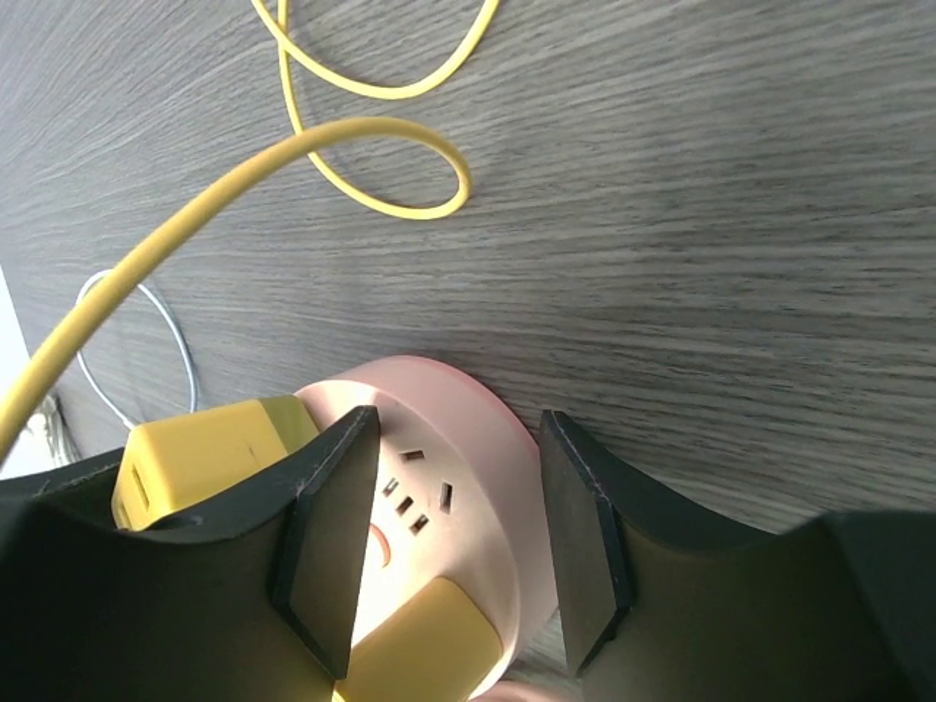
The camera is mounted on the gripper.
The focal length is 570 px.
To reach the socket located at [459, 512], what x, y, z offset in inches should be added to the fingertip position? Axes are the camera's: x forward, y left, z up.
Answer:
[-0.2, 0.0, -0.9]
